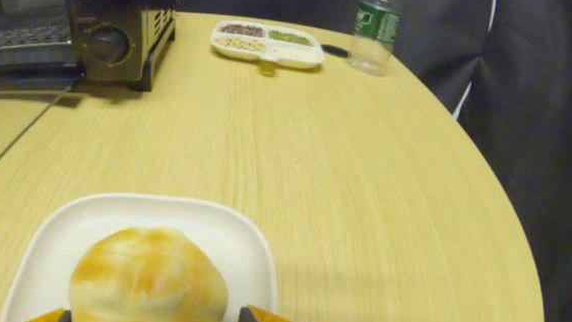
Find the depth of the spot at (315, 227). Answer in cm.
22.1
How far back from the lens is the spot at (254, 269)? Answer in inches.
7.0
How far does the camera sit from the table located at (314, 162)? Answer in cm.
27.7
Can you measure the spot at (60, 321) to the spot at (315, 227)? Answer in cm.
16.8
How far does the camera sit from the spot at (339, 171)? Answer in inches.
10.8
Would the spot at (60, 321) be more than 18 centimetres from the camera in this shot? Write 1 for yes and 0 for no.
0
